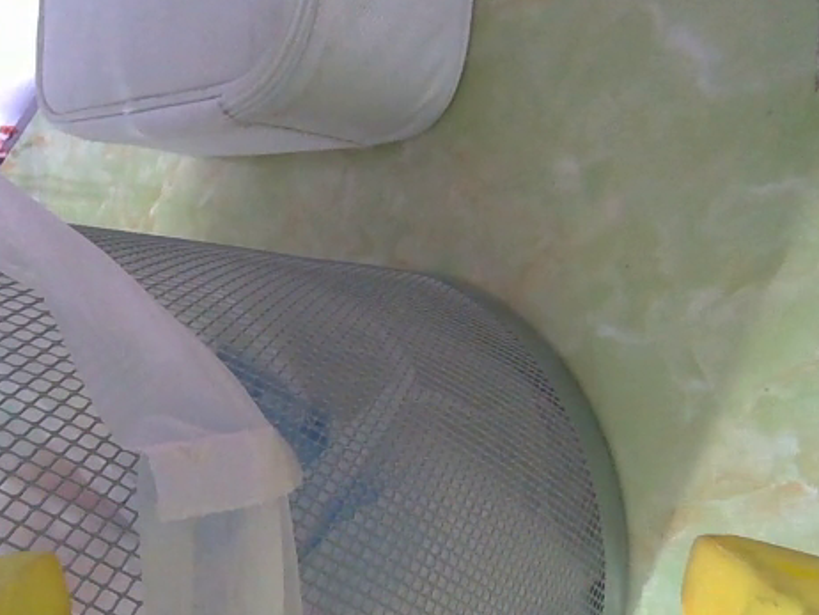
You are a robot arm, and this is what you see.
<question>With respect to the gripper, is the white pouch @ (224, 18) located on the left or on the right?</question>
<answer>Left.</answer>
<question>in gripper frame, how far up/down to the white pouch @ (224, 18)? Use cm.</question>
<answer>Up 6.2 centimetres.</answer>
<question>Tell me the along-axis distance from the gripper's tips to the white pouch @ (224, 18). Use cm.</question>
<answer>21.5 centimetres.</answer>
